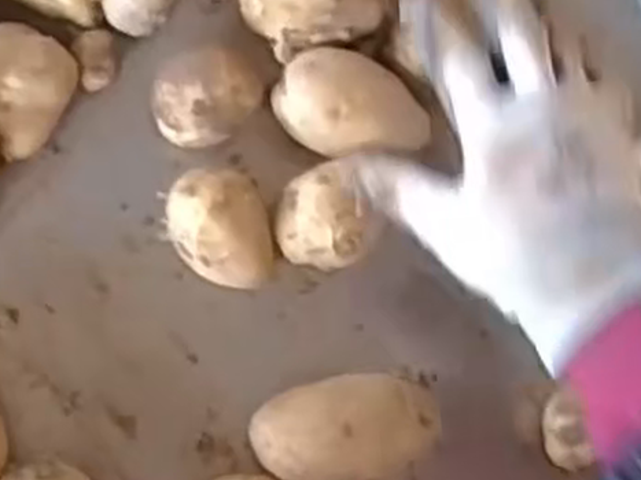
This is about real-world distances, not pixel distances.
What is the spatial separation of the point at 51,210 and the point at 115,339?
77 millimetres

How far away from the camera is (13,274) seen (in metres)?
0.551

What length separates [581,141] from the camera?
18.82 inches

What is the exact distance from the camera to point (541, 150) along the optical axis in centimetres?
46.9

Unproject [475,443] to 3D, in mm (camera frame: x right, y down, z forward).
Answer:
(84, 113, 600)

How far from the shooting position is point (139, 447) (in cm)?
55.3

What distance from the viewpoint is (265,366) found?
571mm

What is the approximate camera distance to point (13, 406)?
0.541 metres

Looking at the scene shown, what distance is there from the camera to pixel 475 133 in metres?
0.481

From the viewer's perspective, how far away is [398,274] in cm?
60.5

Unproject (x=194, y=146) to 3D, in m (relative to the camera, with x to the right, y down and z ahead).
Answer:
(-0.068, -0.050, 0.554)

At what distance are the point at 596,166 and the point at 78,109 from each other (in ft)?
0.893

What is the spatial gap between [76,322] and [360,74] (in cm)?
19.8

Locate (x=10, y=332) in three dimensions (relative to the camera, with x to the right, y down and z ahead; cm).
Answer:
(-16.4, 4.9, 54.6)

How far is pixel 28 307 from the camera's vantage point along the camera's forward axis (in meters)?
0.549

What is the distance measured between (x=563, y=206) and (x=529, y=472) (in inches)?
7.67
